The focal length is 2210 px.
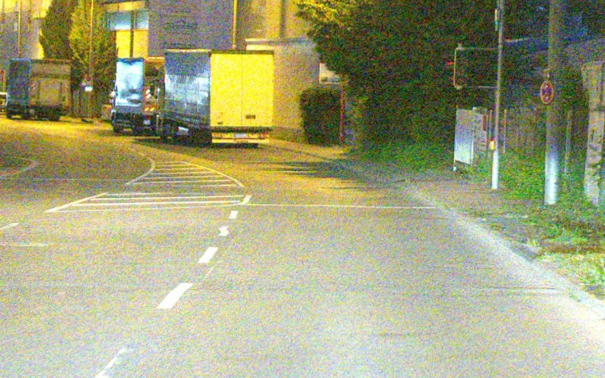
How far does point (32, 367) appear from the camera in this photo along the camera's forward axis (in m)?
14.0

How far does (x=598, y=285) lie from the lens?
20.7 m

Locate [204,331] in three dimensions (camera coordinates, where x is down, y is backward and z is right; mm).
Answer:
(1066, -16731, -736)

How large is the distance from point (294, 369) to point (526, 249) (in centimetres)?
1412

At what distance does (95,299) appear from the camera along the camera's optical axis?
19333 mm

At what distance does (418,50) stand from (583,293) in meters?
43.8

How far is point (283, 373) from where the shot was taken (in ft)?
45.7

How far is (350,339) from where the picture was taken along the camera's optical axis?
53.3ft

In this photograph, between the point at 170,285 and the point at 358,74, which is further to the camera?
the point at 358,74

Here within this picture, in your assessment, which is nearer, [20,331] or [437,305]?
[20,331]

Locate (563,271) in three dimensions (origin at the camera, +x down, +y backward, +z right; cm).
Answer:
(87, -2355, 278)

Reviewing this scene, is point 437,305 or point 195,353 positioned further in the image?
point 437,305

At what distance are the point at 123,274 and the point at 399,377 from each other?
926 centimetres

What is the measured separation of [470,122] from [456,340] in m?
48.5

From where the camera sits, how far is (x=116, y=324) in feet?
56.5

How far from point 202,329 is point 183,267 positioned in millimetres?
6873

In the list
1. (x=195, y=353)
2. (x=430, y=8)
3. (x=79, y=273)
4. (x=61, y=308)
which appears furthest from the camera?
(x=430, y=8)

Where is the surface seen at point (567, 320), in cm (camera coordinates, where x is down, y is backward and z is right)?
(108, -1814, 217)

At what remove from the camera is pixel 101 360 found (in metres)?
14.5

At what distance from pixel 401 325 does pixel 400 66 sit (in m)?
50.8

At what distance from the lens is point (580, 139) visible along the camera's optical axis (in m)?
42.6

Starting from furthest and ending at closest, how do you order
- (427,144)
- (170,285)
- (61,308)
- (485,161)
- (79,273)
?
(427,144), (485,161), (79,273), (170,285), (61,308)

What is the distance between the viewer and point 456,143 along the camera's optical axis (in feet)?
213
